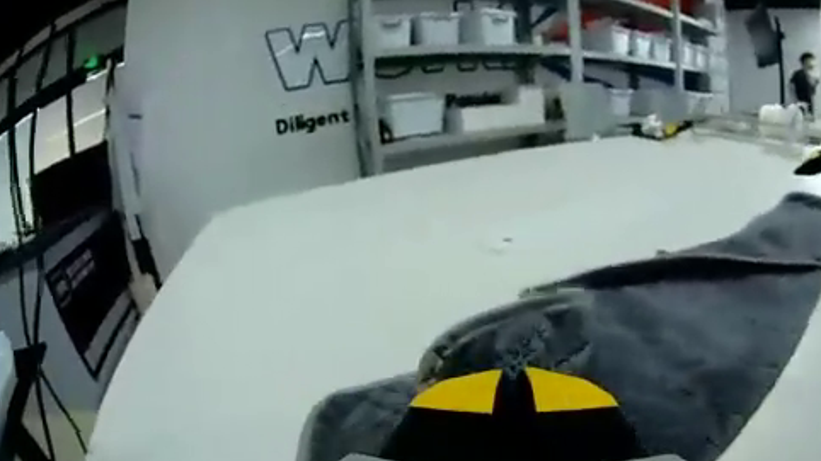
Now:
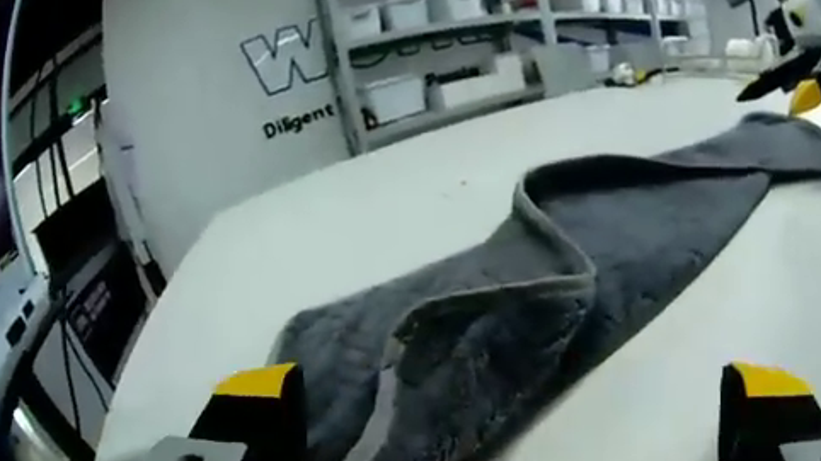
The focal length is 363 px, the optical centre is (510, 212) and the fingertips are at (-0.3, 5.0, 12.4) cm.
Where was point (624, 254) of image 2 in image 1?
[708, 363]
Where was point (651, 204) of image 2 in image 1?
[724, 303]
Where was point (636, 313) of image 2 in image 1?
[730, 432]
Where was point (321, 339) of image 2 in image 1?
[367, 433]
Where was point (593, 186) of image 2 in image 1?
[666, 275]
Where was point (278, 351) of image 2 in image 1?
[310, 444]
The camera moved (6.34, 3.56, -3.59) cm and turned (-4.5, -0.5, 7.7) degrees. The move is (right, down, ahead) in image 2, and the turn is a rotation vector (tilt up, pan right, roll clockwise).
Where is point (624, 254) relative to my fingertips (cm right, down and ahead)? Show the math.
In image 1: (708, 363)
Lens distortion: too large to triangulate
Estimated depth ≈ 23.8 cm
Right of the camera ≈ 7.8 cm
Down from the camera ≈ 2.8 cm
From the fingertips = (right, down, depth) − fingertips = (7.8, 2.8, 23.8) − (-0.3, 5.0, 12.4) = (8.1, -2.2, 11.4) cm
Would the fingertips close on that exact spot? no
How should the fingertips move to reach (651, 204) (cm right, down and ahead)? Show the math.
In image 1: (724, 303)
Lens distortion: too large to triangulate
Estimated depth ≈ 29.8 cm
Right of the camera ≈ 12.3 cm
Down from the camera ≈ -0.7 cm
From the fingertips = (right, down, depth) − fingertips = (12.3, -0.7, 29.8) − (-0.3, 5.0, 12.4) = (12.6, -5.7, 17.4) cm
Would the fingertips close on that exact spot? no
